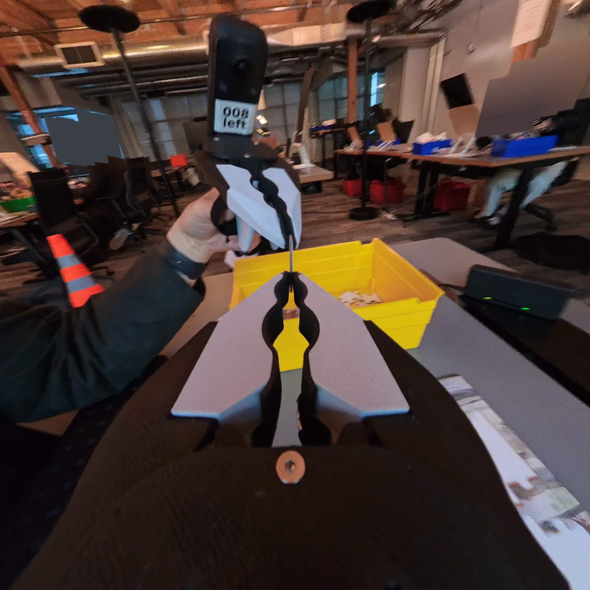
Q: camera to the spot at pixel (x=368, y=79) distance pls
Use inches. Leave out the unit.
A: 99.4
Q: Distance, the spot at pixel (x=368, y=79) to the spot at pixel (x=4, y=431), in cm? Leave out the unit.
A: 342.6
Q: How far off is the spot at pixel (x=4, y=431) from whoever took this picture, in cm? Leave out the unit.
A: 27.3
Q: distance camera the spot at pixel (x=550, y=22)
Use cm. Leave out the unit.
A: 215.5
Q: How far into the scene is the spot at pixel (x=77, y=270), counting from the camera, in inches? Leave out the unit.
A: 50.2
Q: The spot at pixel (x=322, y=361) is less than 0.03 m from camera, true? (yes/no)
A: no
